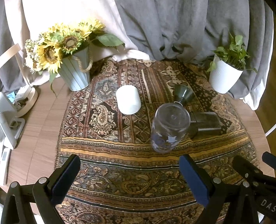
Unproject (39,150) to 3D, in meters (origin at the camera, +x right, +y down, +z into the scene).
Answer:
(-0.304, 0.117, 0.268)

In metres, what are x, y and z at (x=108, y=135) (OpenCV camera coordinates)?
(-0.079, 0.062, 0.315)

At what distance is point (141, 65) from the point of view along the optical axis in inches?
20.76

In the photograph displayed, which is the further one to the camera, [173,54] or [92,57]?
[173,54]

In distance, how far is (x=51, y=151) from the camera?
0.888 ft

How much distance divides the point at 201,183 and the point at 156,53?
52.5 cm

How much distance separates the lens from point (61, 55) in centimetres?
24.0

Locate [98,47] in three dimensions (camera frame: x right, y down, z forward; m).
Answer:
(-0.161, -0.278, 0.438)

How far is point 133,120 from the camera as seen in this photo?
1.139 feet

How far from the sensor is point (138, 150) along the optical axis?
0.945ft

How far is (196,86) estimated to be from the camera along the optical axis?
0.466 metres

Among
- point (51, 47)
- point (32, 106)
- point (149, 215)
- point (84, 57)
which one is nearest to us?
point (149, 215)

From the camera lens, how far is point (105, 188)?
0.226 metres

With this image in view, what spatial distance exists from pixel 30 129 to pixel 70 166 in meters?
0.421

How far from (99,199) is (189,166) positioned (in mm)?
231

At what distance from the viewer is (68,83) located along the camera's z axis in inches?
15.67

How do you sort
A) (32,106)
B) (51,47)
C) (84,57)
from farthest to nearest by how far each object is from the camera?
(32,106), (84,57), (51,47)

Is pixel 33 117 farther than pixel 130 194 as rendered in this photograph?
Yes

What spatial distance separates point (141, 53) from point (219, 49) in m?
0.347

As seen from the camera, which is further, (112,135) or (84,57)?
(84,57)

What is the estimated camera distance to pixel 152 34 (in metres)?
0.396

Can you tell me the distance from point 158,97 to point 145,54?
251mm

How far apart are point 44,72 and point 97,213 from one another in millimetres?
702
